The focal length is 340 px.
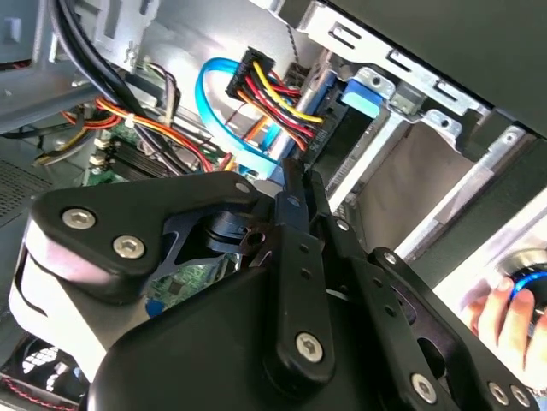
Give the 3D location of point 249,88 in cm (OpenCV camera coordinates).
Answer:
(-1.1, -5.4, 15.9)

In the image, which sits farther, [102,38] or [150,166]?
[150,166]

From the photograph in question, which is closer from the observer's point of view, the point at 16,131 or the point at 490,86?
the point at 490,86

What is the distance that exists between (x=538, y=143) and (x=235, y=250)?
12.4 cm

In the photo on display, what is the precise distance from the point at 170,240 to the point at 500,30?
128 millimetres

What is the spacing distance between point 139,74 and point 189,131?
0.065 meters

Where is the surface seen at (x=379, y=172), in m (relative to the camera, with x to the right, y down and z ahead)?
(0.098, -0.028, 0.308)

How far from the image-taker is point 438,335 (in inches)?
3.77

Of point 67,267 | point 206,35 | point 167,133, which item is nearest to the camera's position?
point 67,267

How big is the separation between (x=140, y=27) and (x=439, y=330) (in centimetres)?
25.4

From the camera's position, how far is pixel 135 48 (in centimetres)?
24.2

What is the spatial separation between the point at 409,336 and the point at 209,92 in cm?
28.1

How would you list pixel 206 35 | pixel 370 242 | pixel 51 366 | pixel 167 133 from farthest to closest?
pixel 51 366, pixel 206 35, pixel 370 242, pixel 167 133

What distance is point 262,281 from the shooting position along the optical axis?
0.085m

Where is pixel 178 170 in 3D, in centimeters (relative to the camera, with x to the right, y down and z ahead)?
(-7.4, -2.5, 26.4)

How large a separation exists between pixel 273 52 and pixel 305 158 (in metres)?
0.164

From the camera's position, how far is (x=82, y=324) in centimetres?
6.4

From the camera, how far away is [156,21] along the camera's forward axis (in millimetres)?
286

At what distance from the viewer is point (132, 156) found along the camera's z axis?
32.8cm

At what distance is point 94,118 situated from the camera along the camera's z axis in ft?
0.968

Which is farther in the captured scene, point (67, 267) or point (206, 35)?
point (206, 35)

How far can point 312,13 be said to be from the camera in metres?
0.123

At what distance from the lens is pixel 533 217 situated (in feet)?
1.083
